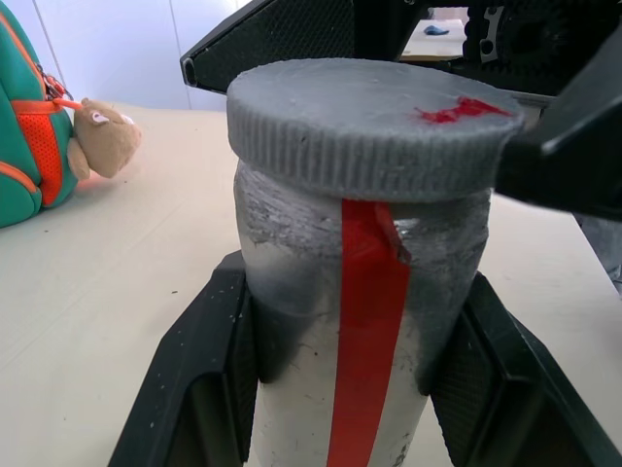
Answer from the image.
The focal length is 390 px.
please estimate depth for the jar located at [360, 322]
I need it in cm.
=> Somewhere near 6 cm.
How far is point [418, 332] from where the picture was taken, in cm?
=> Looks like 6 cm.
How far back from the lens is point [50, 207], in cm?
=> Maybe 46 cm.
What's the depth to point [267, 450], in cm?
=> Estimated at 9 cm.
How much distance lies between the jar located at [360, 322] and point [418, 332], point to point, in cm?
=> Approximately 1 cm.
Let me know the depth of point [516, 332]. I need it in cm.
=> Its depth is about 6 cm.
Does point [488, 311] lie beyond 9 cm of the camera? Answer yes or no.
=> no
